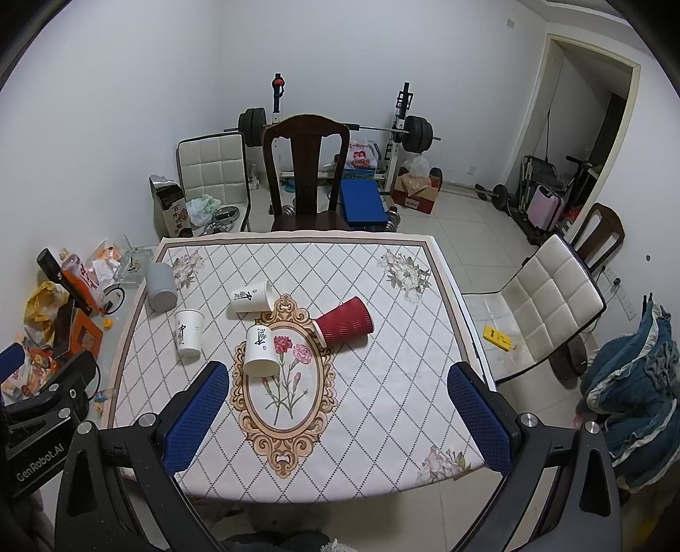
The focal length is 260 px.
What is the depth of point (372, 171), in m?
2.02
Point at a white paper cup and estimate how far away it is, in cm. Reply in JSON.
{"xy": [260, 363], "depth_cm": 46.3}
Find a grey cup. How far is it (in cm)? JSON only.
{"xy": [161, 290], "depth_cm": 52.4}
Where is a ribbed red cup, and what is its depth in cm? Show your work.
Location: (350, 321)
Endpoints: (316, 331), (369, 312)
Size in the image = sqrt((369 - 316)**2 + (331 - 312)**2) = 56 px
Actual size ~ 11.3 cm
Distance = focal length * actual size / size in the image = 260 * 11.3 / 56 = 52.5 cm
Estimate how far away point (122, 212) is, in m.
0.76
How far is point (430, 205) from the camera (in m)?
2.16
